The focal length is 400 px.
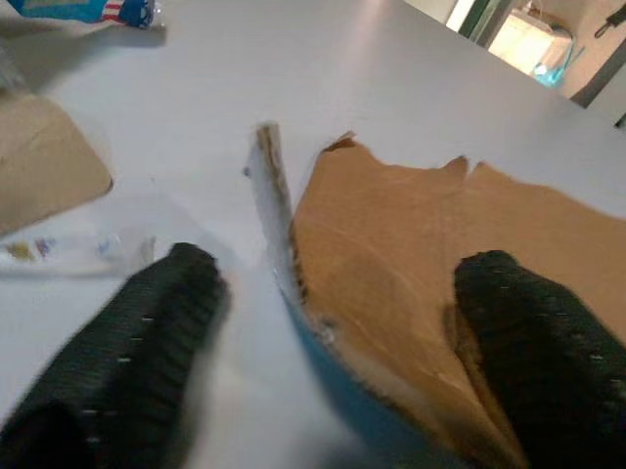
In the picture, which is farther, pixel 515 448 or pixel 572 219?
pixel 572 219

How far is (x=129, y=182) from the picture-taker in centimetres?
13.6

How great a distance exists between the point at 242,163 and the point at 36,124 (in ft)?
0.23

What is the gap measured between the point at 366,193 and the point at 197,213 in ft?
0.21

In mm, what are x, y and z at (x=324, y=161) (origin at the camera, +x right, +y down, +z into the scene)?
(6, -28, 163)

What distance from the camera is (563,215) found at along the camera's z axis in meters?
0.19

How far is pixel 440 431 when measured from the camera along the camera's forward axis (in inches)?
3.36

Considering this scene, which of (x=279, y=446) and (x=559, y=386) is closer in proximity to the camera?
(x=559, y=386)

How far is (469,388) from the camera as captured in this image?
0.09 metres

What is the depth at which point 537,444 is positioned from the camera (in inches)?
2.70

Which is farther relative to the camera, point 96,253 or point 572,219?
point 572,219

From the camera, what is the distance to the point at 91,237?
114 millimetres

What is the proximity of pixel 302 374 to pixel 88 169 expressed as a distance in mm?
97

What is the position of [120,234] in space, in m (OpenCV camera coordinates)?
(-0.056, 0.001, 0.118)

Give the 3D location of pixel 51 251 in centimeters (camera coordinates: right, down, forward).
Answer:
(-7.0, 0.6, 10.6)

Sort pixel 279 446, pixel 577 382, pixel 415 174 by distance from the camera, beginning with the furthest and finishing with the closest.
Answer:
1. pixel 415 174
2. pixel 279 446
3. pixel 577 382

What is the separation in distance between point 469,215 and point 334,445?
112 mm

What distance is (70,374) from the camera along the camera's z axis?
58 millimetres

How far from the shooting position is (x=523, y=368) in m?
0.07

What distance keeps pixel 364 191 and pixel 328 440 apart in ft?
0.30

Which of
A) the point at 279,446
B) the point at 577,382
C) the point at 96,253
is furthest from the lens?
the point at 96,253

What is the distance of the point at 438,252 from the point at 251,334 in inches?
2.86

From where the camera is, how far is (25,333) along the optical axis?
89 millimetres
